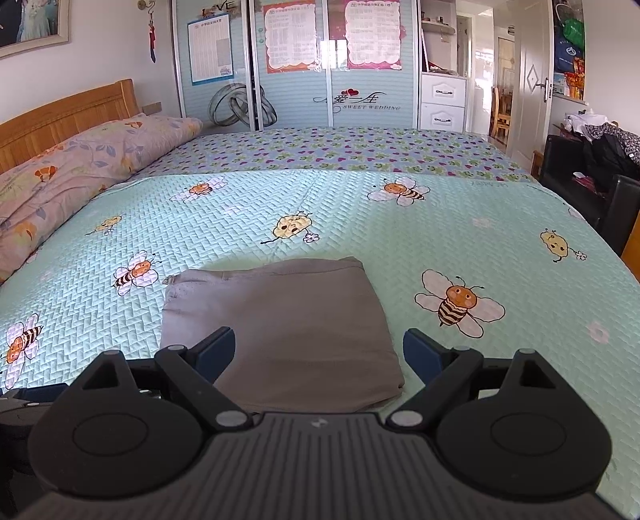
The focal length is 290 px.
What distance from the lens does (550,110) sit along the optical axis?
1.646m

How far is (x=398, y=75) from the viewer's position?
196.0cm

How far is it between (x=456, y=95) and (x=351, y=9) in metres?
1.096

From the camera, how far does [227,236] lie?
59.6cm

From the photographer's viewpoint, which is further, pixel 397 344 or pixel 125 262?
pixel 125 262

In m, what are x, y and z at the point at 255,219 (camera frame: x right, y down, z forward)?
(-0.150, -0.093, 0.646)

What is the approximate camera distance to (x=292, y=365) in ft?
1.027

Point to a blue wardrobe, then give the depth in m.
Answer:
[293, 99], 2.224 m

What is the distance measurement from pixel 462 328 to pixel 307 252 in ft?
0.963

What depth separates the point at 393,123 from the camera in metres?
2.201

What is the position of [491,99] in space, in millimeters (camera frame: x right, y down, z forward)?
(2687, -2576, 3616)

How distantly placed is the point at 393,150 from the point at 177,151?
110.6 cm

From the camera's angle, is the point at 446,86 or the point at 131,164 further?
the point at 446,86

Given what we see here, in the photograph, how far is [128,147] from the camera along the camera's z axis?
3.550 ft

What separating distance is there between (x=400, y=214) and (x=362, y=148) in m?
0.594

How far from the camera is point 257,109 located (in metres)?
2.302

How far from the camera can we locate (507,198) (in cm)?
67.5

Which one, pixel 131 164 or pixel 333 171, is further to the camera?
pixel 131 164

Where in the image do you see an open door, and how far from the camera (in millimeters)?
(531, 87), 1871 millimeters
